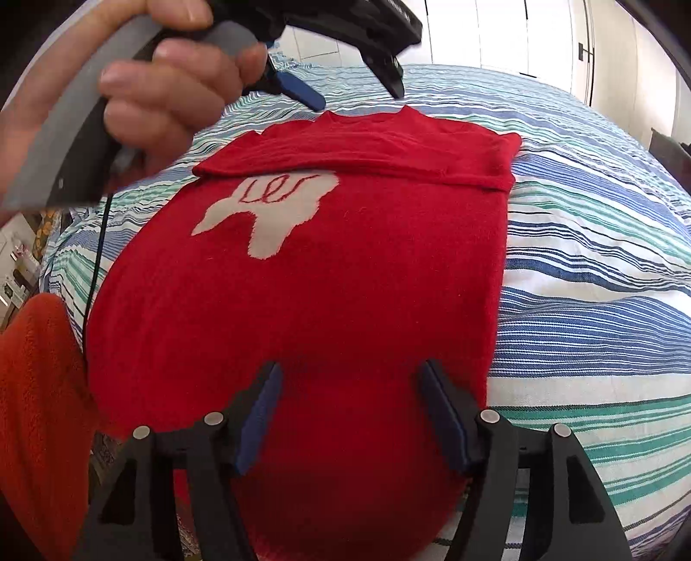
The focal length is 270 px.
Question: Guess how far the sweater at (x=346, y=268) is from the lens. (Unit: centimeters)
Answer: 13 cm

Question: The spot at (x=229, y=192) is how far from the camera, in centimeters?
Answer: 23 cm

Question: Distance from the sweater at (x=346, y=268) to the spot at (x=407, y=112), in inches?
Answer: 13 in

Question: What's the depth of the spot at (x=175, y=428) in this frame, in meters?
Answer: 0.10 m

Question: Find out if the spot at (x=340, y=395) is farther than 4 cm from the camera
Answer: yes

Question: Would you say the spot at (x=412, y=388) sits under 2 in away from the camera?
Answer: no

